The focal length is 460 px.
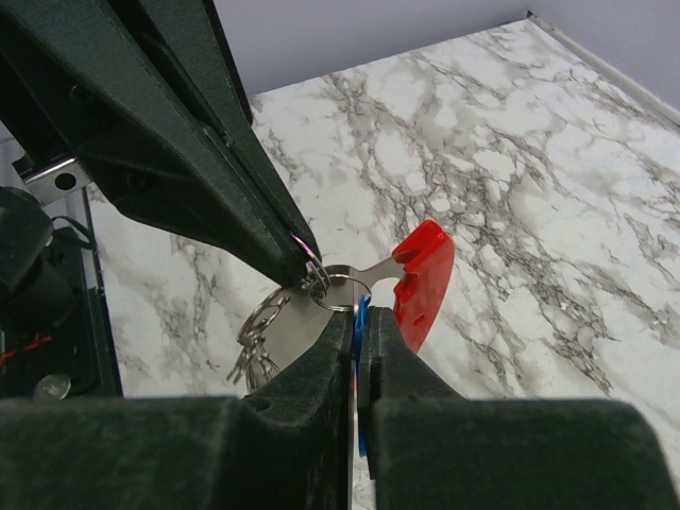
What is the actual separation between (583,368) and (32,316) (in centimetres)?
49.0

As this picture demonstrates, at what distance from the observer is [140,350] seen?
44.0cm

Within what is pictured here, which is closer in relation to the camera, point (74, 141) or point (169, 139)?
point (169, 139)

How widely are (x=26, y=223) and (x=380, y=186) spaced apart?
0.335 m

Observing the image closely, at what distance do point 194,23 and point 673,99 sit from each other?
701mm

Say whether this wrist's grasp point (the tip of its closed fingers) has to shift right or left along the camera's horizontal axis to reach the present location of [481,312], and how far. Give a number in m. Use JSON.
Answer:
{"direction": "right", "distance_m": 0.128}

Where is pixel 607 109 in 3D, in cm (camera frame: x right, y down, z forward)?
(36.4, -19.8, 59.2)

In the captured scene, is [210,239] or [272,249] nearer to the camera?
[272,249]

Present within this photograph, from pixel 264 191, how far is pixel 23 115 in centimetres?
8.3

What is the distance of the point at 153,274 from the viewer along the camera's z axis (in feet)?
1.602

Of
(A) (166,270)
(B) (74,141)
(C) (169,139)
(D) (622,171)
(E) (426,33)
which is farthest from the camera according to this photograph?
(E) (426,33)

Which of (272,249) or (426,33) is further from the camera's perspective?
(426,33)

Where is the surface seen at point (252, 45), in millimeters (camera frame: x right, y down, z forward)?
(-119, -290, 649)

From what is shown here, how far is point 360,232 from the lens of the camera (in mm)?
499

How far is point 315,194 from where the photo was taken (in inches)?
21.13

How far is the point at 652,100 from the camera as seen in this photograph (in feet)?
1.962

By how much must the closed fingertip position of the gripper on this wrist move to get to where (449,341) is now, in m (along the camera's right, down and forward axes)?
(0.094, 0.061, 0.268)

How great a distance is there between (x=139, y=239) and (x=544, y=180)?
46.2 centimetres

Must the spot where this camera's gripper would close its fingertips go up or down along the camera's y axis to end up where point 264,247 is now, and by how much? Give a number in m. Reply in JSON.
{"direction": "up", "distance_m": 0.021}

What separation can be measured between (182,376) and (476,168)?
1.278 ft

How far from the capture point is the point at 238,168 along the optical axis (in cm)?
12.0

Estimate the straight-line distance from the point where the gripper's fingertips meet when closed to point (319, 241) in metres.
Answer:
0.351

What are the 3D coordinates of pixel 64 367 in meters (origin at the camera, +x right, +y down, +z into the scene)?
(-0.243, 0.099, 0.430)

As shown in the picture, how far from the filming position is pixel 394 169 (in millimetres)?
552

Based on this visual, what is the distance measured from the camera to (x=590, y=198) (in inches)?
19.79

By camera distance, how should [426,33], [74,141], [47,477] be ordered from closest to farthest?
[47,477] < [74,141] < [426,33]

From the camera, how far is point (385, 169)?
553 mm
